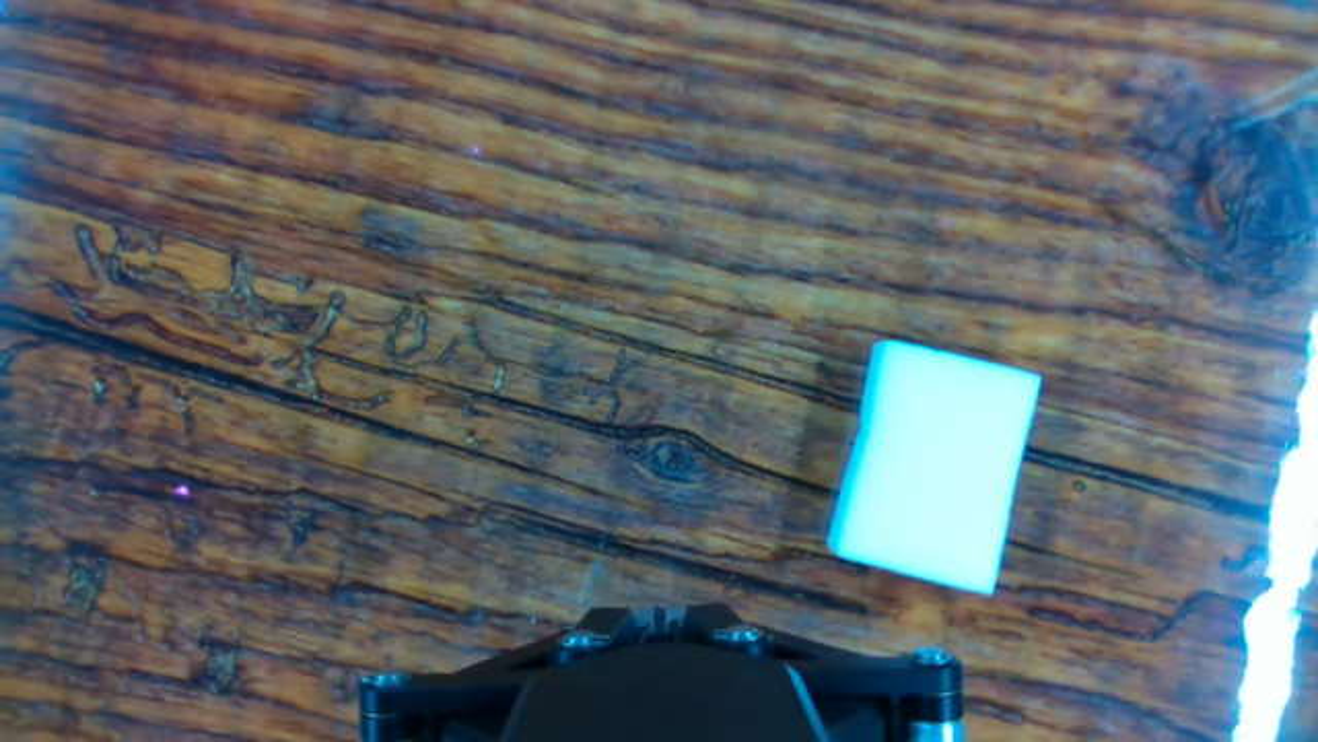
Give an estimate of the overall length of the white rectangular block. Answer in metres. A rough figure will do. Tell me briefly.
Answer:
About 0.10 m.
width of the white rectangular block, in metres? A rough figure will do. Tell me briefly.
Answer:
Best guess: 0.07 m.
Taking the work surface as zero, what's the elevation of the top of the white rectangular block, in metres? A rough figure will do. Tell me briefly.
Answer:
It reaches 0.03 m.
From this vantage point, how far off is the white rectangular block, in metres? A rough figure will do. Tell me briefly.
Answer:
I'd say 0.41 m.
